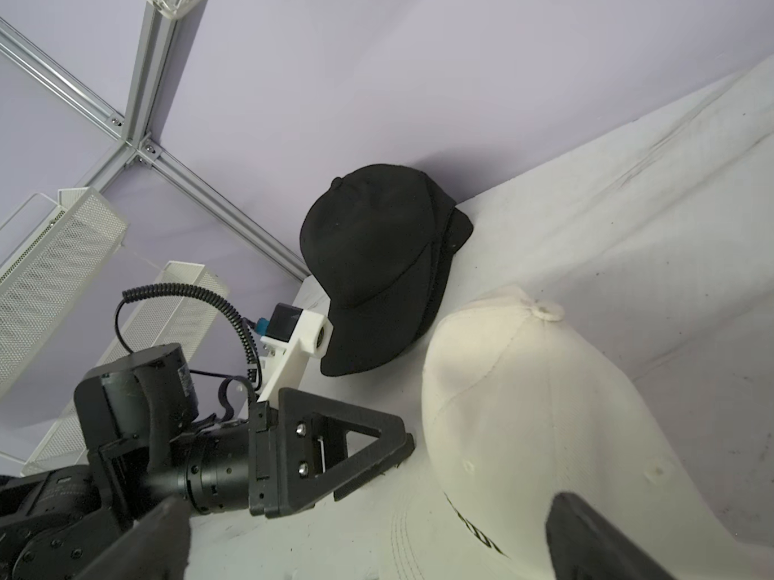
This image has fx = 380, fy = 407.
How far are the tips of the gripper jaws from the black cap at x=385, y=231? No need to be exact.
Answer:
0.31 meters
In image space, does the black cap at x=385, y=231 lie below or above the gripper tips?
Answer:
above
